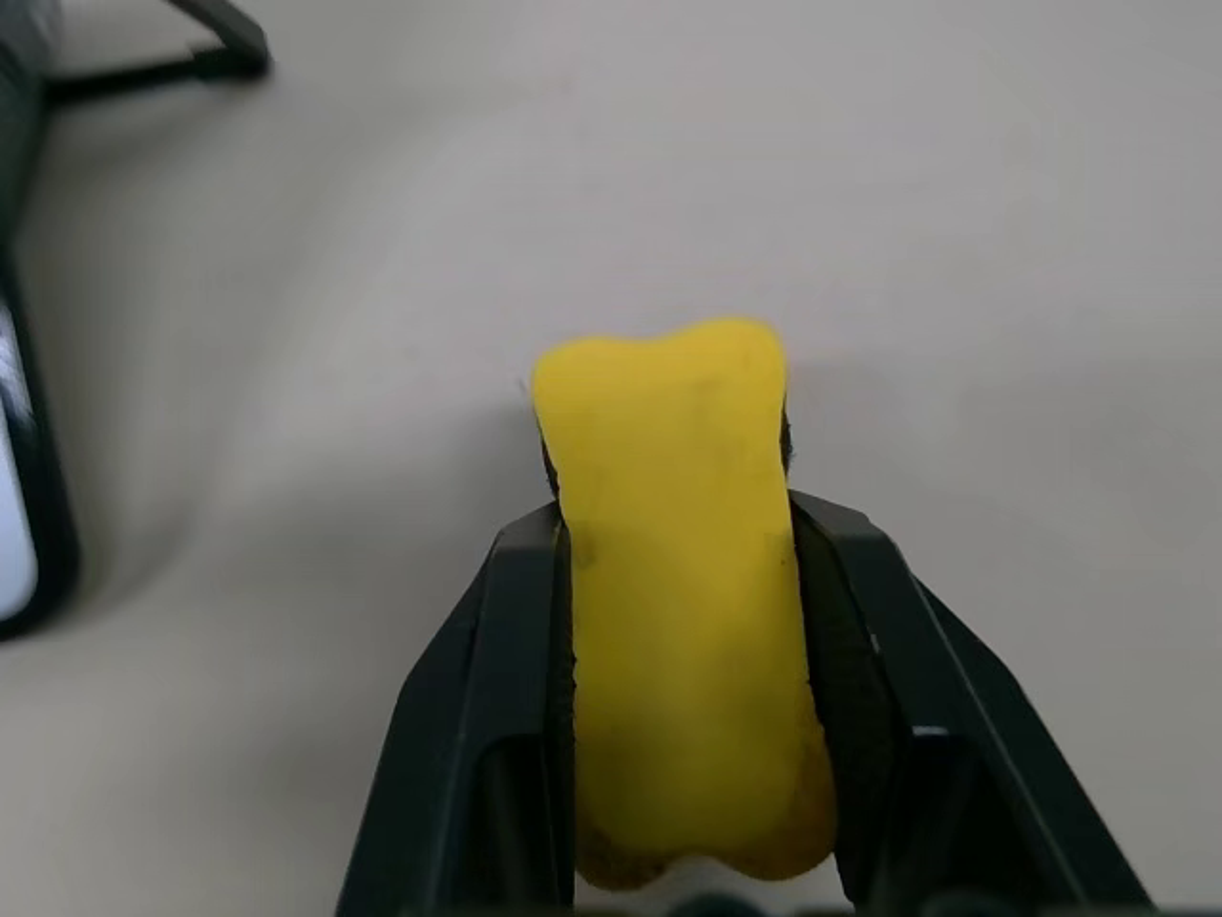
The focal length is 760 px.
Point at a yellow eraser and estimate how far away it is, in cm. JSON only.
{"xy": [678, 575], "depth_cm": 8.6}
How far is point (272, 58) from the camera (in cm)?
16.0
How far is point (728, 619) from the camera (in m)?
0.084
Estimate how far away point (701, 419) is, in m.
0.096
